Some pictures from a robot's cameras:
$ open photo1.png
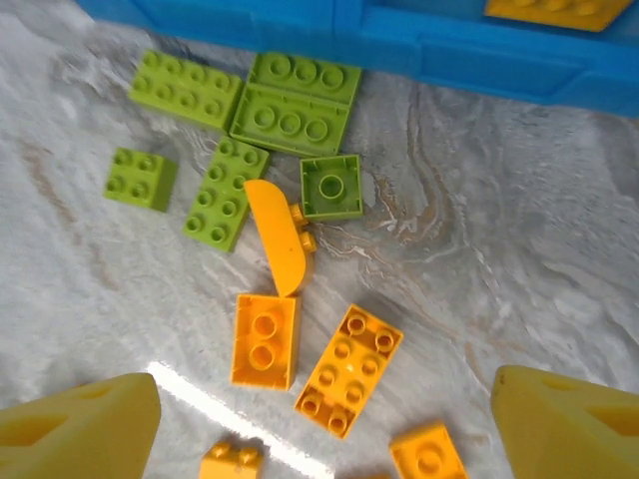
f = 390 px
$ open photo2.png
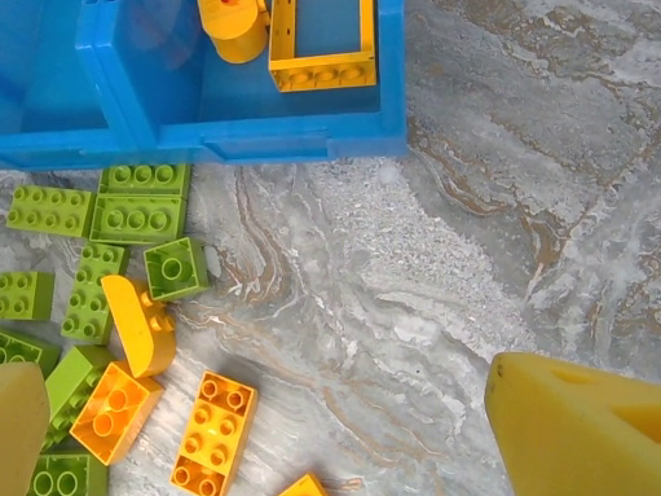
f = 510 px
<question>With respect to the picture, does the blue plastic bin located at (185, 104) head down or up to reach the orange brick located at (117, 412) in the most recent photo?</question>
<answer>down</answer>
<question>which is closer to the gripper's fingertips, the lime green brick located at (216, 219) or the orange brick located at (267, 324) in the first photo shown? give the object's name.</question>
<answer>the orange brick</answer>
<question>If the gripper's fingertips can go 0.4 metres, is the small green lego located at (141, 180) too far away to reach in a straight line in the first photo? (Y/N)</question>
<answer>N</answer>
